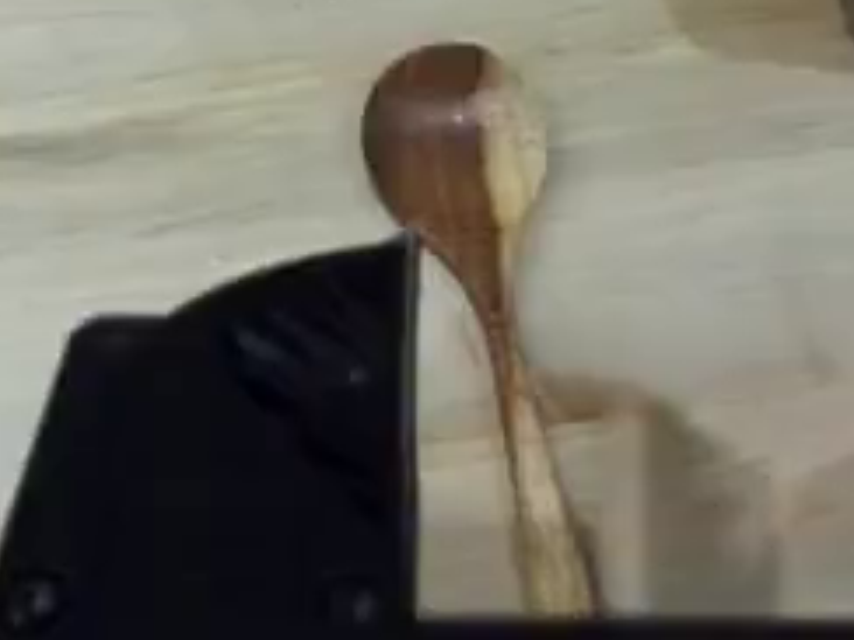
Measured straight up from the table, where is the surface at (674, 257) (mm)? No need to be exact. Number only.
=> 0
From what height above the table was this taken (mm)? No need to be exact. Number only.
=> 458
